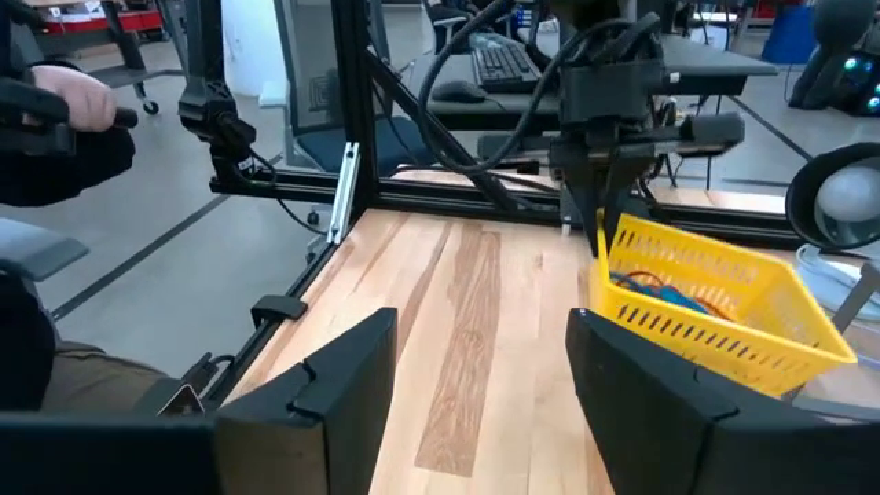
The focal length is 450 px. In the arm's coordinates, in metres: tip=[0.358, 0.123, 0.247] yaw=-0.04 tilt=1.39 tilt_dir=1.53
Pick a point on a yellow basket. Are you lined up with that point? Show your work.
Yellow basket: pixel (772, 349)
Where the gripper would land, going straight down: below the picture
Error right in the picture ≈ 0.208 m
Error up in the picture ≈ 0.133 m
Picture right, in the arm's axes = (cos(yaw), sin(yaw)) = (cos(-0.04), sin(-0.04)) = (0.999, -0.040)
Picture up, in the arm's axes = (-sin(yaw), cos(yaw)) = (0.040, 0.999)
Move = error right × picture right + error up × picture up = 0.208 × (0.999, -0.040) + 0.133 × (0.040, 0.999) = (0.213, 0.125) m
New position = tip + move = (0.358, 0.123) + (0.213, 0.125) = (0.571, 0.248) m
Length of the move = √(0.213² + 0.125²) = 0.247 m
Lined up (within 0.02 m)? 0.247 ≥ 0.02, so no
